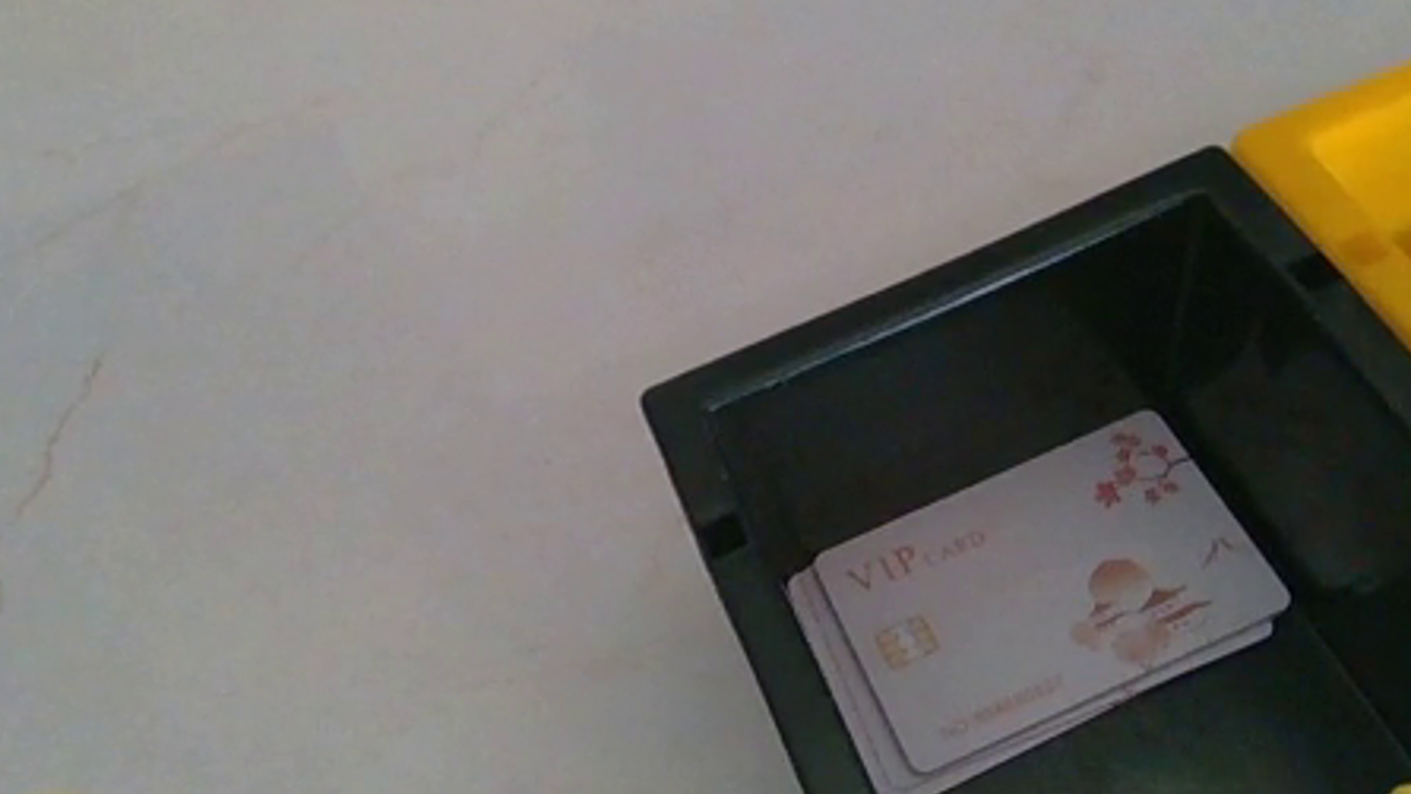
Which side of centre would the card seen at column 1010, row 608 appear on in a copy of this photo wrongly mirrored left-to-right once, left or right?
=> left
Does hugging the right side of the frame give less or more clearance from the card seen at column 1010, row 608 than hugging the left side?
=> less
